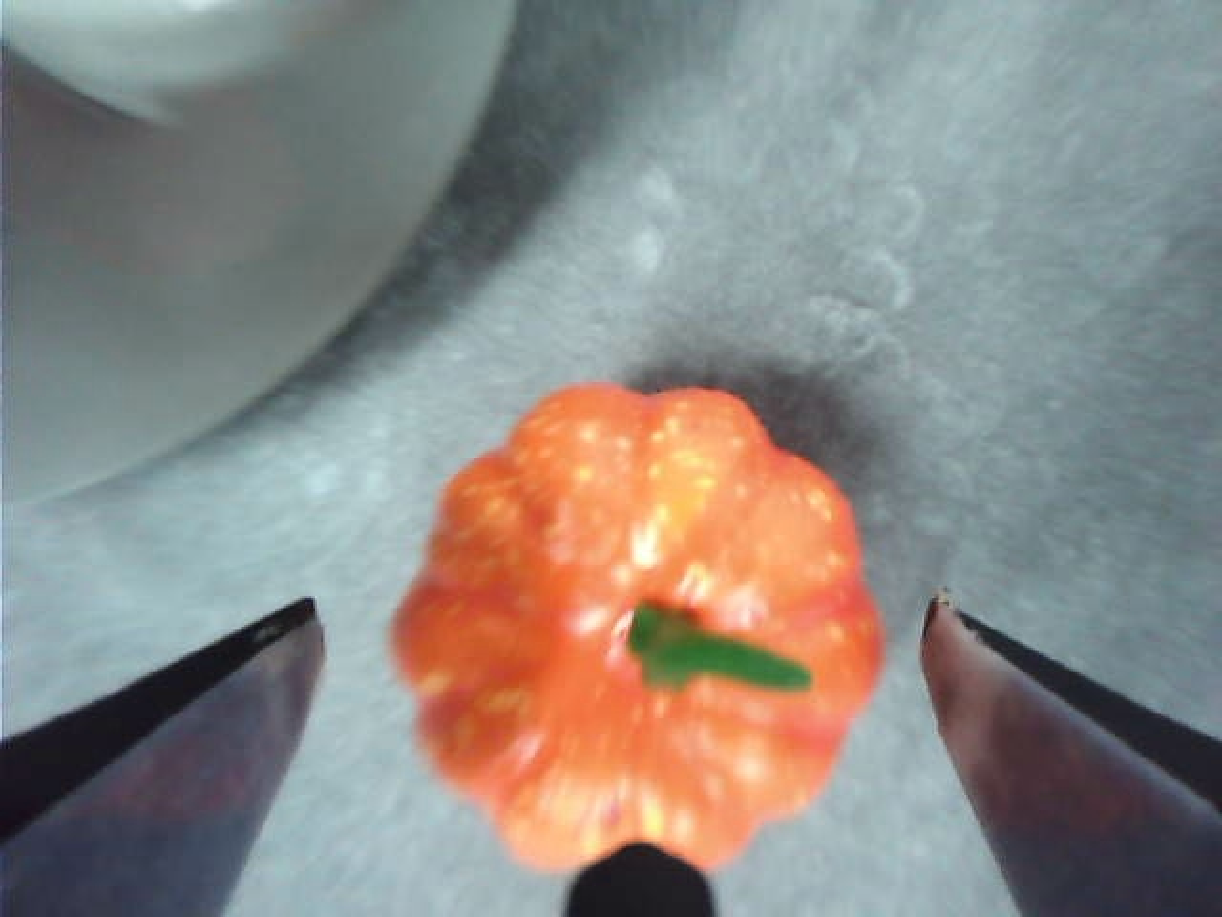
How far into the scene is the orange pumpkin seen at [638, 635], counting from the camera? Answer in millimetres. 129mm
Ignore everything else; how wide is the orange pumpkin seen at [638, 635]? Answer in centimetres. 7.5cm
